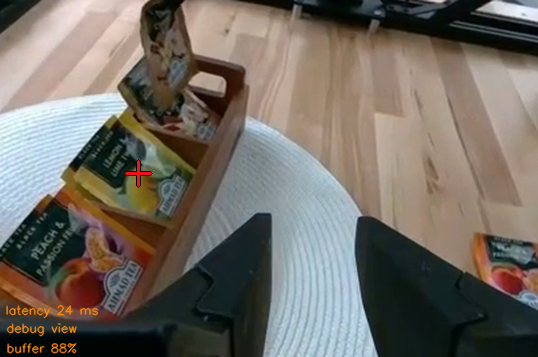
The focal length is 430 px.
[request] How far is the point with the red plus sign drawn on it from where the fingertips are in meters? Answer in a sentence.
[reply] The point with the red plus sign drawn on it is located 0.203 metres from the end effector's fingertips.
